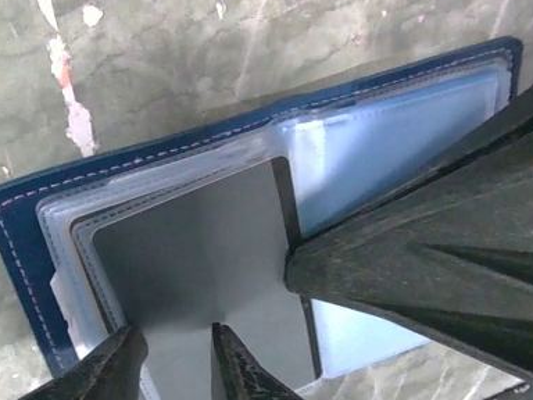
(1) By how much should the gripper move forward to bring its tips level with the grey card?
Solution: The forward offset of the grey card from the gripper's fingertips along the tool axis is 13 millimeters.
